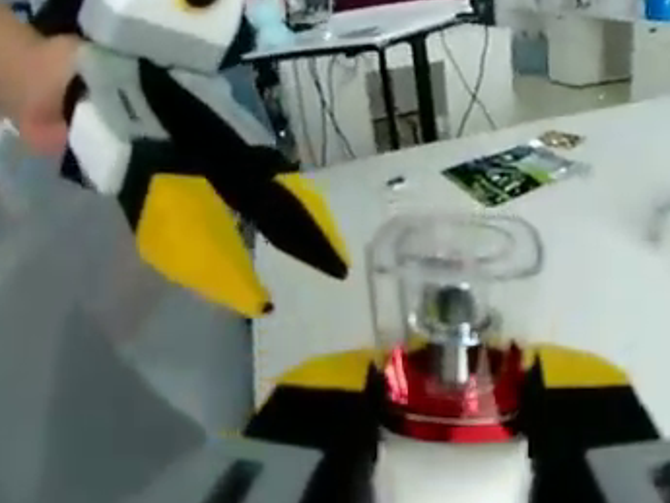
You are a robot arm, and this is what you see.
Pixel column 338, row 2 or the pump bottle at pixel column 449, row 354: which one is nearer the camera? the pump bottle at pixel column 449, row 354
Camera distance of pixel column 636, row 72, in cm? 217 centimetres
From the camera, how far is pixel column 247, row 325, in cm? 35 centimetres
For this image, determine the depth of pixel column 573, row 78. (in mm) 3005 millimetres
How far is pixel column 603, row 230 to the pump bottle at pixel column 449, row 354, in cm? 32 centimetres
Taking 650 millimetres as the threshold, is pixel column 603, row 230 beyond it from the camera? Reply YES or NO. NO
